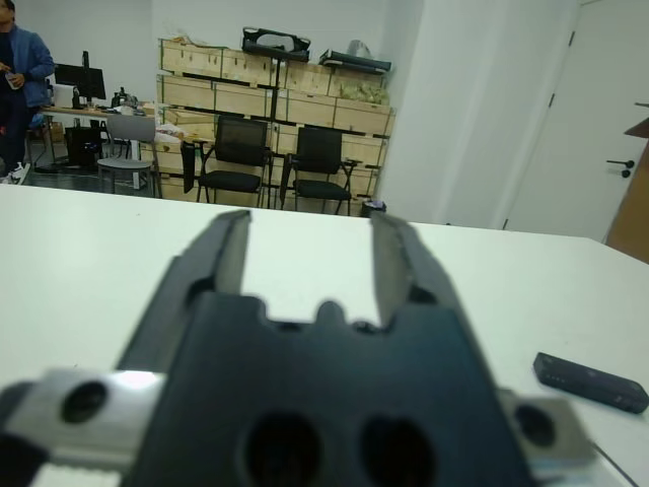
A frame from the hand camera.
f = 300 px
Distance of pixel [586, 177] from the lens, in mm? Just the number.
2199
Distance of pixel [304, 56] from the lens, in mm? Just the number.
2511
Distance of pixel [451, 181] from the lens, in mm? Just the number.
2751
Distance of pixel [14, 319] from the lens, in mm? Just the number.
268
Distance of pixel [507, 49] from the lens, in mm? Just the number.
2378
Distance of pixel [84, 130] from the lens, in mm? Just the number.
2731
